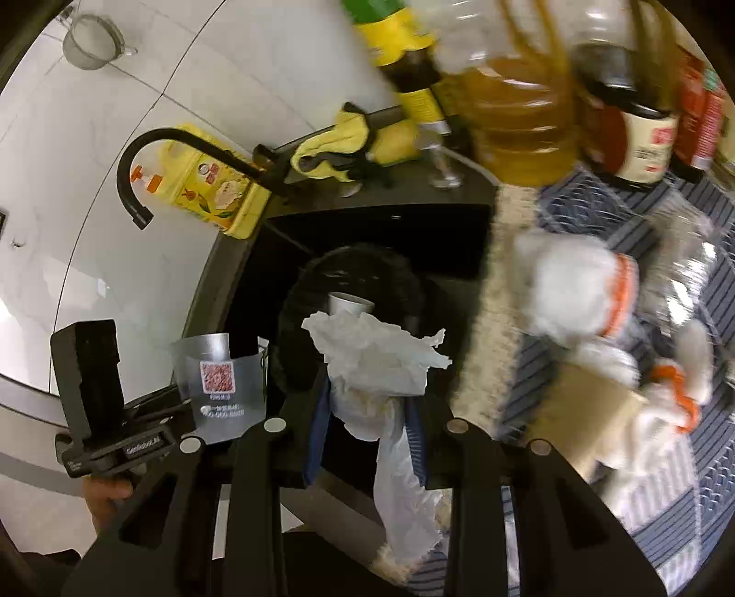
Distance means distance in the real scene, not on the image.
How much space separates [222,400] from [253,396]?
2.3 centimetres

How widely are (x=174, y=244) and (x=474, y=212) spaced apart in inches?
19.79

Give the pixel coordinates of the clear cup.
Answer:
(220, 385)

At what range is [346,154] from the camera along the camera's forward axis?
0.342 metres

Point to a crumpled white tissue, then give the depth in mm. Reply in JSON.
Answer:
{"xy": [371, 363], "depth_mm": 99}

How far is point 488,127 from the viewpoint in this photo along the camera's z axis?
18.0 cm

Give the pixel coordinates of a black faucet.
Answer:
(128, 158)

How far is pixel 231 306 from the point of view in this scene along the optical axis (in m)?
0.464

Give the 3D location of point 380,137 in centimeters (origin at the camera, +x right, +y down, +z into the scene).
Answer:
(2.1, -22.0, 32.5)

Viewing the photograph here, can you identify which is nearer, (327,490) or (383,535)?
(383,535)

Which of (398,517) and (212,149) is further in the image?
(212,149)

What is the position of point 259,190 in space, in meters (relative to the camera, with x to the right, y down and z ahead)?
(-0.198, -0.216, 0.478)

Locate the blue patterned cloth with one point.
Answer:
(690, 482)

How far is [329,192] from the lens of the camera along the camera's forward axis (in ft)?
1.293

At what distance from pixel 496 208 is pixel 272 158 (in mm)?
363

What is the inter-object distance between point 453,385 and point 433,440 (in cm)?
15.0

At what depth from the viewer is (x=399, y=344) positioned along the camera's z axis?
0.109 metres

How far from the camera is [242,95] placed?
0.336 m

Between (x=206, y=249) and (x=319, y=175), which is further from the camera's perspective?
(x=206, y=249)

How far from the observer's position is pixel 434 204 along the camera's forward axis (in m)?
0.283

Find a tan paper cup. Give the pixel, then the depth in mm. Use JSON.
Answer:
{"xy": [592, 422], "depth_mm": 103}

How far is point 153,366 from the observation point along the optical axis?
434 millimetres
